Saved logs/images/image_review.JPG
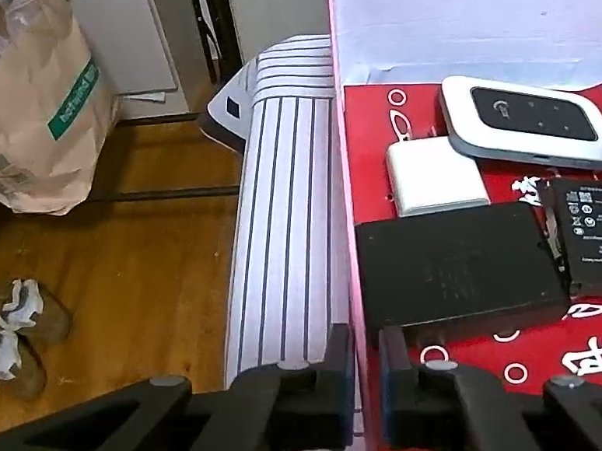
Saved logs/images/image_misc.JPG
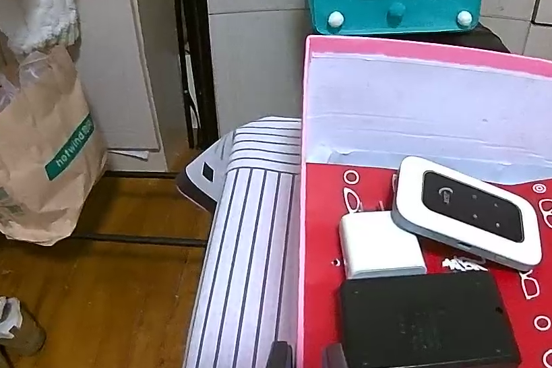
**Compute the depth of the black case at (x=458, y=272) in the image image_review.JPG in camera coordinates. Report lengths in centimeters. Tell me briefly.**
Roughly 25.2 centimetres from the viewpoint.

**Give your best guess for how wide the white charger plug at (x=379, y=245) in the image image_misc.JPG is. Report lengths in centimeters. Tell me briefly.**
About 4.5 centimetres, judging by the image.

